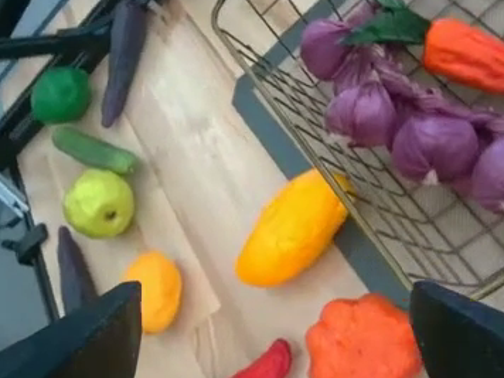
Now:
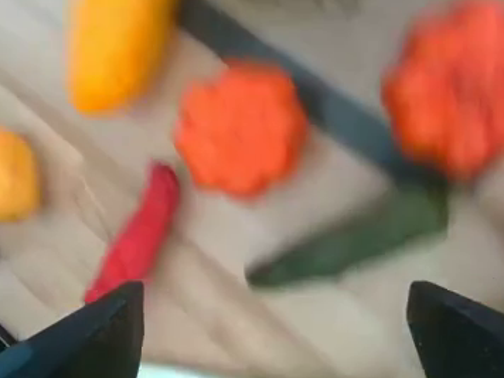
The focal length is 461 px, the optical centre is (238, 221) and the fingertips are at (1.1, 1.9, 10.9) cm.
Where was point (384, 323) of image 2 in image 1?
out of view
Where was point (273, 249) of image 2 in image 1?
out of view
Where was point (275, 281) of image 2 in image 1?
out of view
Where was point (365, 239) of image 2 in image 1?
out of view
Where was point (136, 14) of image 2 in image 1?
[310, 231]
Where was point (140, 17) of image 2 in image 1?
[312, 234]
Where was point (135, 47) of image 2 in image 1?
[300, 251]
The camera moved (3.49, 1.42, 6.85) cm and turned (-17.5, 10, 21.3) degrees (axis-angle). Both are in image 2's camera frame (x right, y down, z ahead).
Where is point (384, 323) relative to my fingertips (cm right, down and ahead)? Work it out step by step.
Match in image 1: out of view, so can't triangulate
Depth ≈ 28.4 cm
Right of the camera = (x − centre x) × depth ÷ focal length = (384 − 238) × 28.4 ÷ 461 = 9.0 cm
Down from the camera = (y − centre y) × depth ÷ focal length = (323 − 221) × 28.4 ÷ 461 = 6.3 cm
Offset = (right, down, depth) − fingertips = (9.0, 6.3, 28.4) − (1.1, 1.9, 10.9) = (7.9, 4.4, 17.5) cm
Between the fingers? no
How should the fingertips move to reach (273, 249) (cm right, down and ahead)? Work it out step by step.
Match in image 1: out of view, so can't triangulate
Depth ≈ 30.6 cm
Right of the camera = (x − centre x) × depth ÷ focal length = (273 − 238) × 30.6 ÷ 461 = 2.3 cm
Down from the camera = (y − centre y) × depth ÷ focal length = (249 − 221) × 30.6 ÷ 461 = 1.9 cm
Offset = (right, down, depth) − fingertips = (2.3, 1.9, 30.6) − (1.1, 1.9, 10.9) = (1.2, 0.0, 19.7) cm
Between the fingers? no
